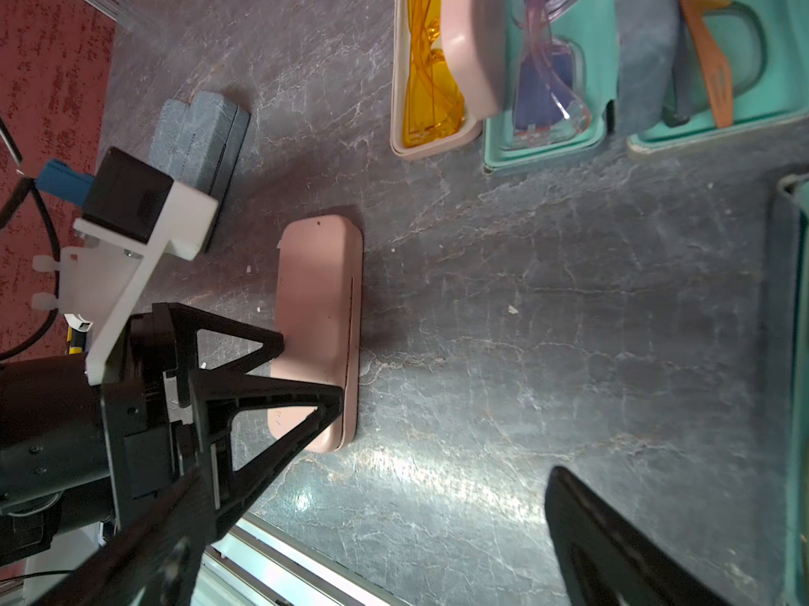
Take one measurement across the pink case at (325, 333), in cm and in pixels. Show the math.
Actual span ≈ 6.5 cm
Endpoints: (280, 332), (359, 334)
Apparent span = sqrt((359 - 280)^2 + (334 - 332)^2) = 79 px
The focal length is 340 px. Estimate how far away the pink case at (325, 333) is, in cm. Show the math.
Depth = focal length * actual span / apparent span = 340 * 6.5 / 79 = 28.0 cm
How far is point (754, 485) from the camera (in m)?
0.15
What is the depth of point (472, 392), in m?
0.22
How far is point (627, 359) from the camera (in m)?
0.18
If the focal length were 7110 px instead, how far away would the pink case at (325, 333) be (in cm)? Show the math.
Depth = focal length * actual span / apparent span = 7110 * 6.5 / 79 = 585.0 cm
